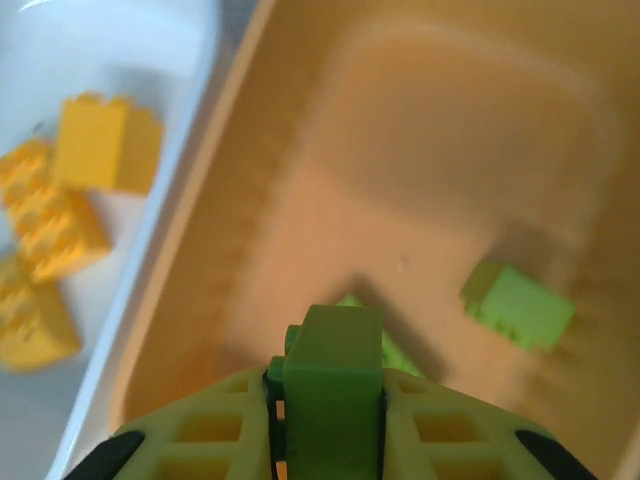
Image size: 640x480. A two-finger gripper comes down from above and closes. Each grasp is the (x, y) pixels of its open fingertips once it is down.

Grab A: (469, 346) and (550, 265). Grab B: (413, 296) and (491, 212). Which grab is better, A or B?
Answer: A

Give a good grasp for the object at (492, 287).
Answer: [[476, 347], [534, 256]]

